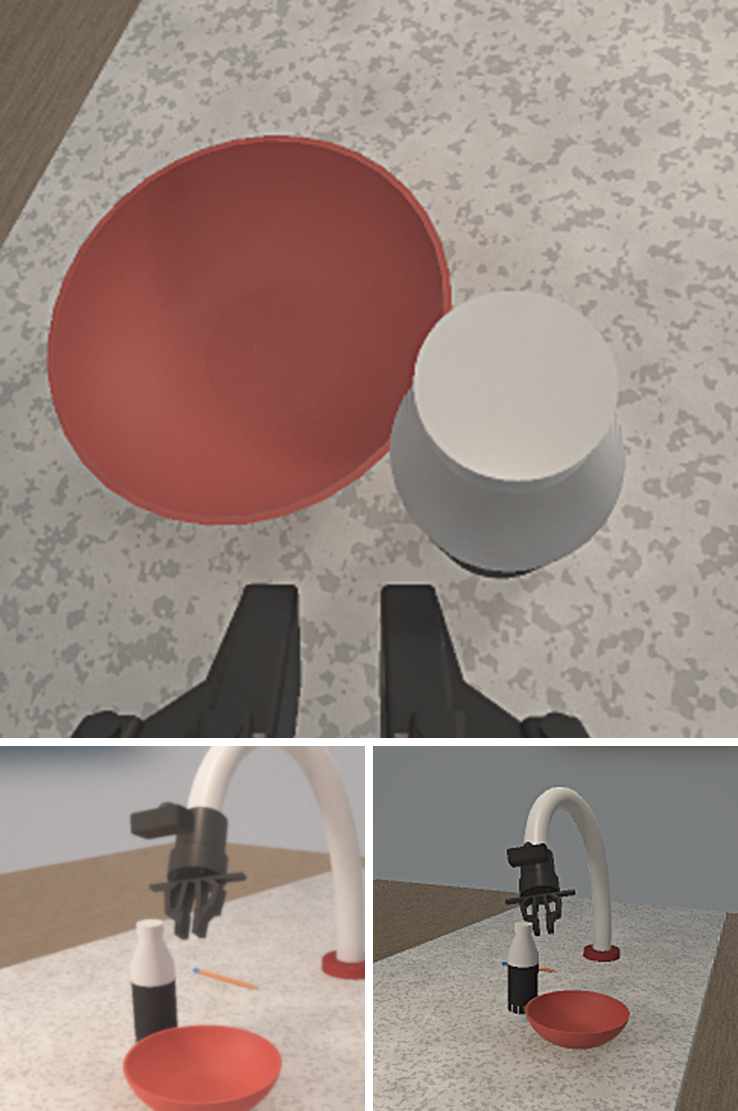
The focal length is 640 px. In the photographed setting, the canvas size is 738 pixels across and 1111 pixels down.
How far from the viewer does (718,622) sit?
223mm

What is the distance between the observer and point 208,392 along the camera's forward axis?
0.279m

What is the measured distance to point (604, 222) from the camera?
278mm

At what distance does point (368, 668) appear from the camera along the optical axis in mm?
237

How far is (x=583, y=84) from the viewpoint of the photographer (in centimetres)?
30.4

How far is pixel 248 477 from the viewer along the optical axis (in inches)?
9.90

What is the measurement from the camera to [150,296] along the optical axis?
285 millimetres

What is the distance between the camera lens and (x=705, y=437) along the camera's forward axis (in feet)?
0.797
